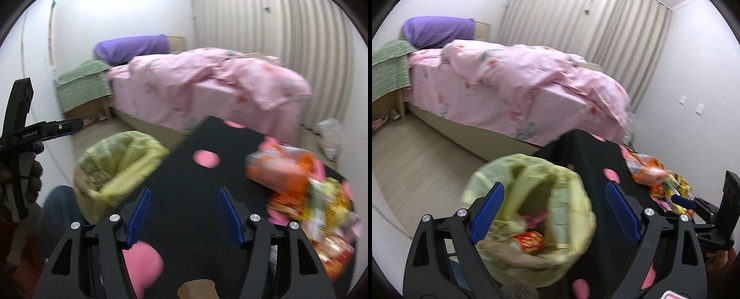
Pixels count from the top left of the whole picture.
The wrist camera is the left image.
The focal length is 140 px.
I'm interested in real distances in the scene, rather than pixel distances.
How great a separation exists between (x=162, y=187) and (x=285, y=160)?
0.666 ft

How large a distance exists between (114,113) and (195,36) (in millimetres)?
2164

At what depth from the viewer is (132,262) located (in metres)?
0.127

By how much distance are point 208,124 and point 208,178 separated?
0.597 feet

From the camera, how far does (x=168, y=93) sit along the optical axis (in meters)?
0.570

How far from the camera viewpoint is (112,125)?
59.47 inches

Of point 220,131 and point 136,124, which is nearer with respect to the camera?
point 220,131

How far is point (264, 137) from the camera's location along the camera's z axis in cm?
33.6

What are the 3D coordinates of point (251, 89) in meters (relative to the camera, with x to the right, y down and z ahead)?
(0.202, -0.195, 0.361)

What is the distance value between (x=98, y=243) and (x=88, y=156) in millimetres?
326

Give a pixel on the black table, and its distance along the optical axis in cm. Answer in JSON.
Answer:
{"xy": [207, 138], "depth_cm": 32.1}

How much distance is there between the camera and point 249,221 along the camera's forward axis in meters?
0.069

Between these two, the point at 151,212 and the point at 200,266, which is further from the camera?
the point at 151,212

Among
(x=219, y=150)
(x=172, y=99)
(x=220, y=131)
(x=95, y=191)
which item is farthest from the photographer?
(x=172, y=99)

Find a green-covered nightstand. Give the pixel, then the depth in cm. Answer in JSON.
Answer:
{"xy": [85, 87], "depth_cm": 116.7}

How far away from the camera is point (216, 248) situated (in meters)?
0.148

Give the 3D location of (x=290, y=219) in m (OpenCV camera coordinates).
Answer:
(0.172, 0.104, 0.164)

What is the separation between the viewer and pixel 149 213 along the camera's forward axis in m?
0.184

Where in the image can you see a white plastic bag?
(329, 136)

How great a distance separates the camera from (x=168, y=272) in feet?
0.403
